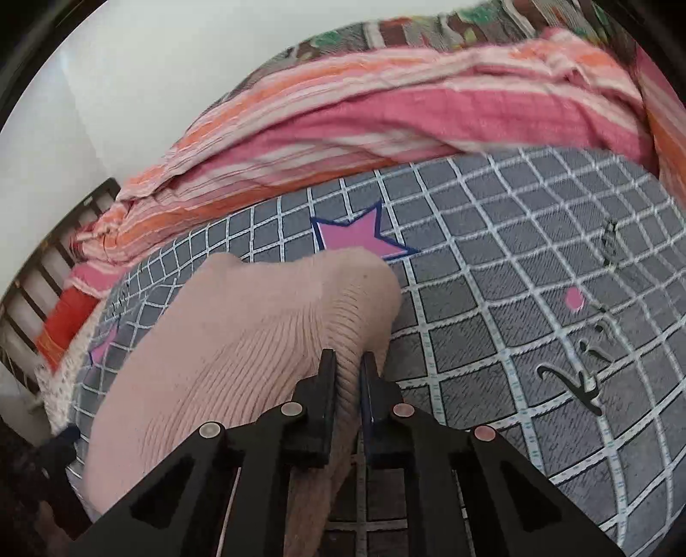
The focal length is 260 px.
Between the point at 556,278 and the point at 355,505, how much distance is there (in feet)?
0.635

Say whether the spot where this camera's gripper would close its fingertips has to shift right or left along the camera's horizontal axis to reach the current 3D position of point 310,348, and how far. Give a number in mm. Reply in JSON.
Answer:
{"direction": "left", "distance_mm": 19}

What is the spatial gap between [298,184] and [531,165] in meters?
0.307

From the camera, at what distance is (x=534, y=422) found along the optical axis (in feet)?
0.302

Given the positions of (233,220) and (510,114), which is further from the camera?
(233,220)

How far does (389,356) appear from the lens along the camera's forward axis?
0.520 ft

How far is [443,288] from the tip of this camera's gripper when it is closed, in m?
0.096

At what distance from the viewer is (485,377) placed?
4.79 inches

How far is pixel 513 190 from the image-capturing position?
21.2 centimetres

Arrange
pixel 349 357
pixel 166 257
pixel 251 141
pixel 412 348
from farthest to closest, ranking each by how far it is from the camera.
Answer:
1. pixel 166 257
2. pixel 251 141
3. pixel 412 348
4. pixel 349 357

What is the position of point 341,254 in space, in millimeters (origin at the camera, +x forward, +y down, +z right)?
(185, -26, -5)

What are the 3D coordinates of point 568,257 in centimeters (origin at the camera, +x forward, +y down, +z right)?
(15.5, -2.8, 17.5)

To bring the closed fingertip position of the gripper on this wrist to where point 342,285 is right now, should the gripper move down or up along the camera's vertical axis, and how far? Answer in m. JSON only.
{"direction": "up", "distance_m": 0.040}

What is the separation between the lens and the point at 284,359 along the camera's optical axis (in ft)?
0.395

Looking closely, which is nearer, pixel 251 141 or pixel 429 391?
pixel 429 391

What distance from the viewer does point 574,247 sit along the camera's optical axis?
0.515ft

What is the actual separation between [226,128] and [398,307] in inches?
14.86

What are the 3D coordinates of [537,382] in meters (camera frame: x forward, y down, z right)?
(0.106, 0.047, 0.098)

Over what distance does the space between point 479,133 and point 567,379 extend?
28.0 cm

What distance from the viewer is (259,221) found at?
0.318 m

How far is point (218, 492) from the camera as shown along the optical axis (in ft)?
0.163

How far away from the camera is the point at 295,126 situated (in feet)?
0.981

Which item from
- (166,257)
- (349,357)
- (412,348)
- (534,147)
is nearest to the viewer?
(349,357)

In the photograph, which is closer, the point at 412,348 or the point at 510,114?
the point at 412,348

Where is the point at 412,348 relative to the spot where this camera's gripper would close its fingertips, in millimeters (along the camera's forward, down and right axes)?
(27, -2, 38)

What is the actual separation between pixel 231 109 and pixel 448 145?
346 mm

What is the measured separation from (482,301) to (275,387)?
5.40 inches
